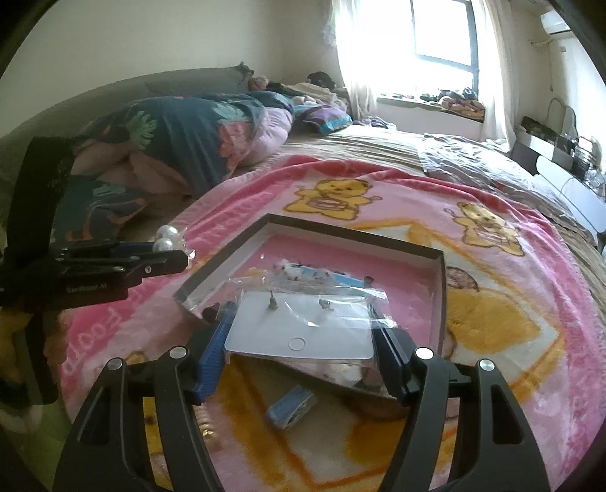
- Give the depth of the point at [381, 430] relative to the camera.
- 15.6 cm
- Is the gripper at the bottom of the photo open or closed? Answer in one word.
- Open
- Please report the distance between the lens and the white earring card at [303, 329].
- 9.7 cm
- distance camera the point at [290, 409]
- 16.0 cm
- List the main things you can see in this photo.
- A bed with a pink cartoon blanket, a shallow open box of small items, a white card in a clear bag, a dark leafy quilt, a window with curtains and black gripper parts.
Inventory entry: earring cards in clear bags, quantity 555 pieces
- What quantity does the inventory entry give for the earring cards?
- 555 pieces
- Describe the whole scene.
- A bedroom is lit by a bright window with pale curtains. A pink blanket with yellow cartoon animals is spread on the bed, with a shallow open box of small items on it and rumpled bedding behind. Black gripper fingers reach in from the bottom edge, around a white card in clear plastic.
